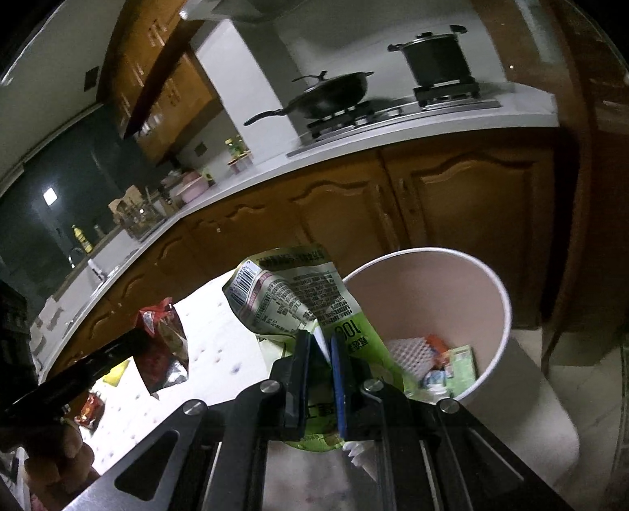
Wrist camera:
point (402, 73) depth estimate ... 81.8 centimetres.
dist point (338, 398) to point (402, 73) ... 117.9 centimetres.
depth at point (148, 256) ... 132.2 centimetres.
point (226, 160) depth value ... 166.4 centimetres.
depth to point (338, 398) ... 7.4 centimetres.
